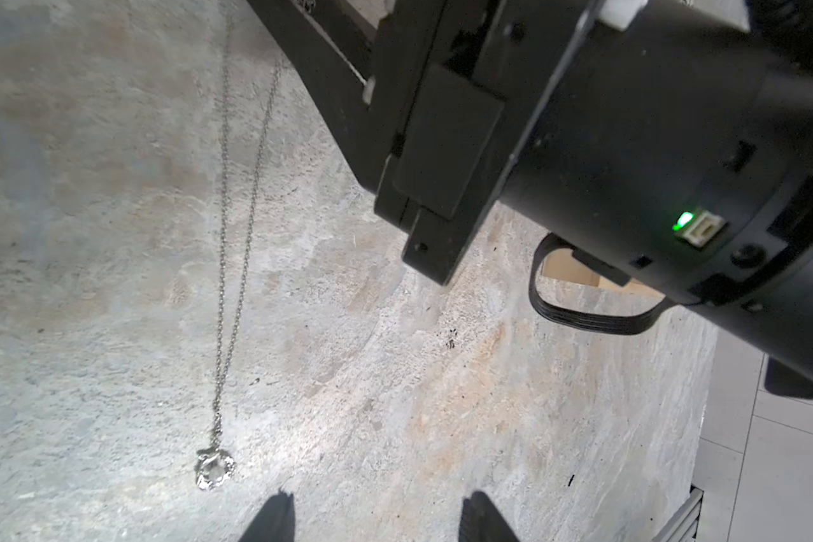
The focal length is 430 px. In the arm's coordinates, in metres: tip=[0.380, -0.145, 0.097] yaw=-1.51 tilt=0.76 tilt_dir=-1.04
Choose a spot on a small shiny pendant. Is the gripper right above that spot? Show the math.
Small shiny pendant: pixel (215, 467)
Spot straight below the gripper: (231, 382)
Gap right in the picture ≈ -0.008 m
Gap up in the picture ≈ -0.030 m
Picture right, in the arm's axes = (cos(yaw), sin(yaw)) = (cos(-1.51), sin(-1.51)) = (0.061, -0.998)
Picture up, in the arm's axes = (-sin(yaw), cos(yaw)) = (0.998, 0.061)
Move = gap right · picture right + gap up · picture up = -0.008 · (0.061, -0.998) + (-0.030) · (0.998, 0.061) = (-0.030, 0.006) m
Goal = tip + move = (0.380, -0.145) + (-0.030, 0.006) = (0.350, -0.139) m
Distance to move = √((-0.030)² + 0.006²) = 0.031 m
Lined up (within 0.02 m)? 0.031 ≥ 0.02, so no
